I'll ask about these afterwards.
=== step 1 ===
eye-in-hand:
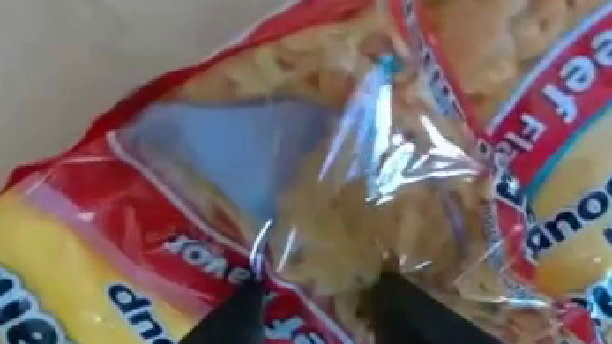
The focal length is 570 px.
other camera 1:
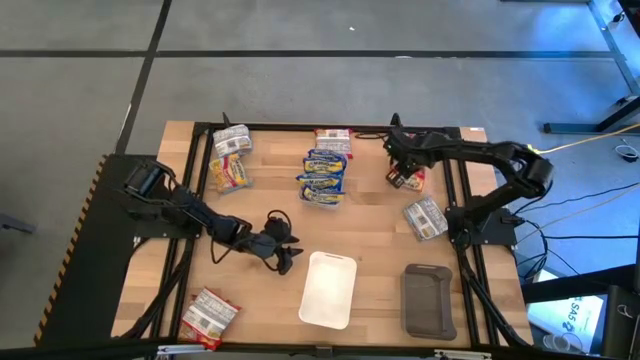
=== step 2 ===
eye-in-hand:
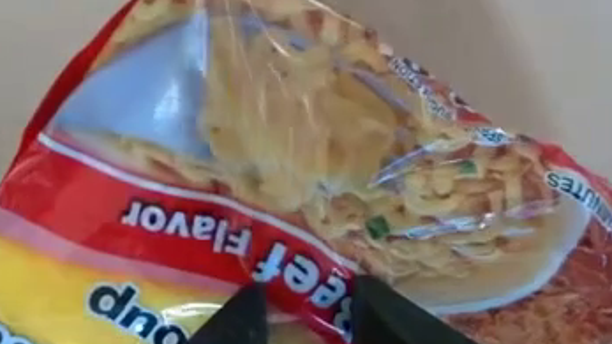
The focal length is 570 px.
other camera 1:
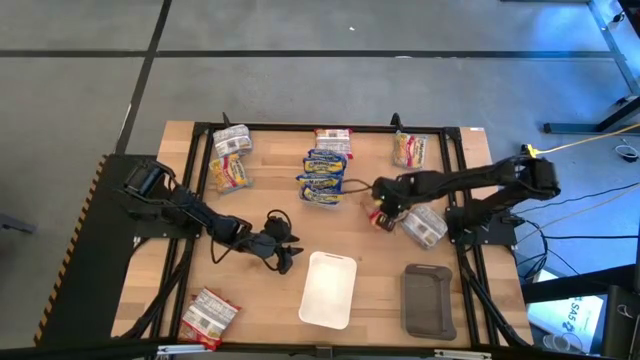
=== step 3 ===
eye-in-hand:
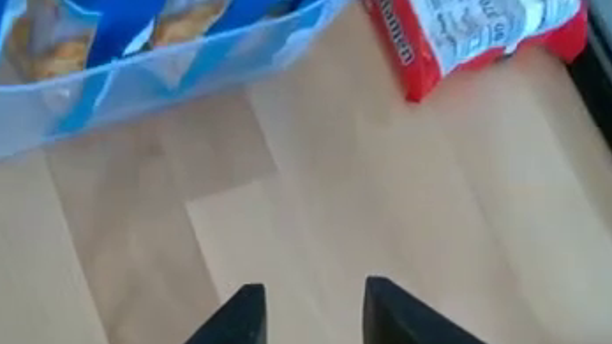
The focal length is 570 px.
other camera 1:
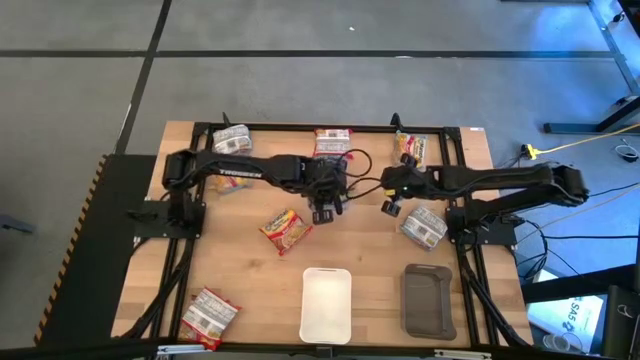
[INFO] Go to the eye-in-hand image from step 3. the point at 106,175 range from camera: 23 centimetres
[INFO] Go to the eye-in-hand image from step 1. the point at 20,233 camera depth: 9 centimetres
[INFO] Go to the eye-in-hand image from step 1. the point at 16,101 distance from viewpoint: 12 centimetres
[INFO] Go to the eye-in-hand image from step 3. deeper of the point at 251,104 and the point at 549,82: the point at 549,82
